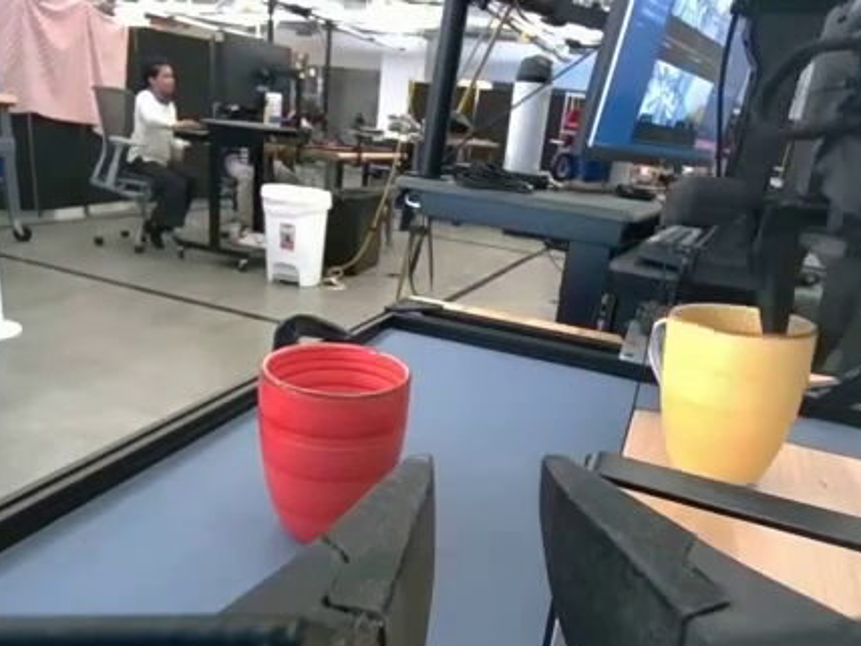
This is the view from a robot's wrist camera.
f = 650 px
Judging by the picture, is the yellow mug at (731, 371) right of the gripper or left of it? right
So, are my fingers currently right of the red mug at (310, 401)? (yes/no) yes
